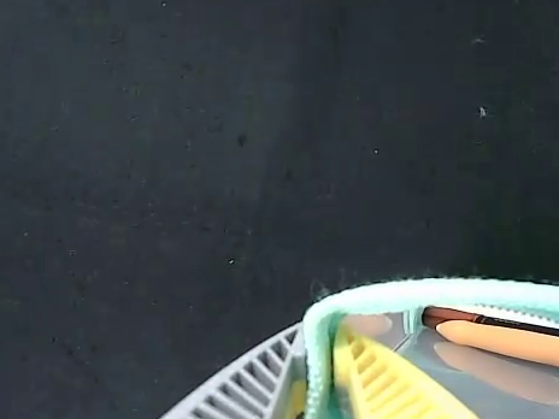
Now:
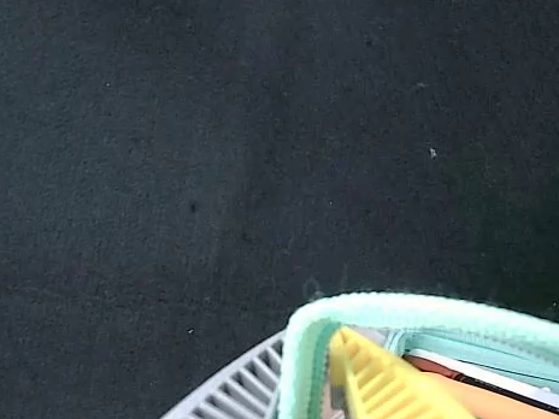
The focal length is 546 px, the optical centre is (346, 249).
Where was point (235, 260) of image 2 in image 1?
[278, 199]
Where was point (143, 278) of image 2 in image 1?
[191, 208]
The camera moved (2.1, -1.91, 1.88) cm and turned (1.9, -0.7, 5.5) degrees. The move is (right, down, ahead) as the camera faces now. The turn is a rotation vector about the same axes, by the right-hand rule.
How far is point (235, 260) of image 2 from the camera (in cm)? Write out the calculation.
In image 1: (278, 199)
Lens distortion: small
Corrected for the turn = (278, 199) rotated by (-1.9, 0.7, -5.5) degrees = (281, 224)
Parallax in x = 281 − 235 = 46 px
Pixels from centre = 281 − 346 = -65 px
Depth = (focal length × move right − pixels from centre × move ahead) ÷ parallax = (546 × 2.1 − (-65) × 1.88) ÷ 46 = (1146.6 − (-122.2)) ÷ 46 = 1268.8 ÷ 46 = 27.6 cm
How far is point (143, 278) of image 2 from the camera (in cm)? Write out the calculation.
In image 1: (191, 208)
Lens distortion: small
Corrected for the turn = (191, 208) rotated by (-1.9, 0.7, -5.5) degrees = (196, 241)
Parallax in x = 196 − 143 = 53 px
Pixels from centre = 196 − 346 = -150 px
Depth = (focal length × move right − pixels from centre × move ahead) ÷ parallax = (546 × 2.1 − (-150) × 1.88) ÷ 53 = (1146.6 − (-282)) ÷ 53 = 1428.6 ÷ 53 = 27.0 cm
